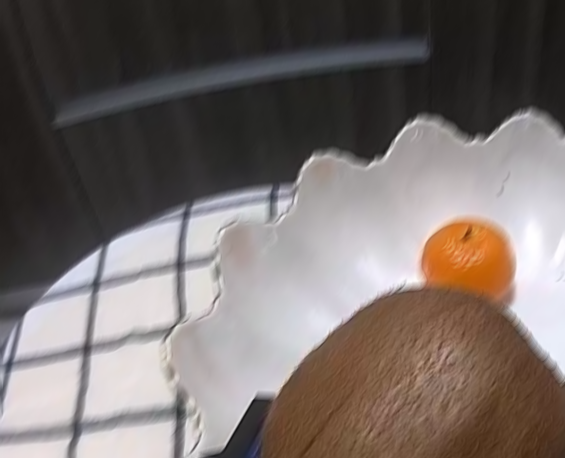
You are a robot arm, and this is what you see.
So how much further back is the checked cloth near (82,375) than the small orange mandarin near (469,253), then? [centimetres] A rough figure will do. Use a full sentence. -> The range offset of the checked cloth near (82,375) beyond the small orange mandarin near (469,253) is 4 cm.
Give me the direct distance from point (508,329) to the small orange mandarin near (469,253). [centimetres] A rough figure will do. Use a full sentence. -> As the crow flies, point (508,329) to the small orange mandarin near (469,253) is 16 cm.
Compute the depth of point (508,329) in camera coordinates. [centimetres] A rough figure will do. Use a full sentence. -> The camera depth at point (508,329) is 9 cm.
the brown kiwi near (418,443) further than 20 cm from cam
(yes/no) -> No.
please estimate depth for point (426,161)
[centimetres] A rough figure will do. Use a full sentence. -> Point (426,161) has a depth from the camera of 28 cm.
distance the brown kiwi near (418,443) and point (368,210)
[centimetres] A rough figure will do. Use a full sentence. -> The vector from the brown kiwi near (418,443) to point (368,210) has a length of 21 cm.
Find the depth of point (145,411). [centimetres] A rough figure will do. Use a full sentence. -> Judging by eye, point (145,411) is 25 cm from the camera.
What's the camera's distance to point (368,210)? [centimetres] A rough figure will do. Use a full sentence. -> The distance between the lens and point (368,210) is 27 cm.
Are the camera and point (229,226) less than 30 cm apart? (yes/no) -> Yes.
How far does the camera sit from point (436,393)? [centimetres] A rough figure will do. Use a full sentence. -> The distance from the camera to point (436,393) comes out to 8 cm.
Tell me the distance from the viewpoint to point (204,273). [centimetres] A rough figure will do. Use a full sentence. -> In camera coordinates, point (204,273) has a depth of 33 cm.
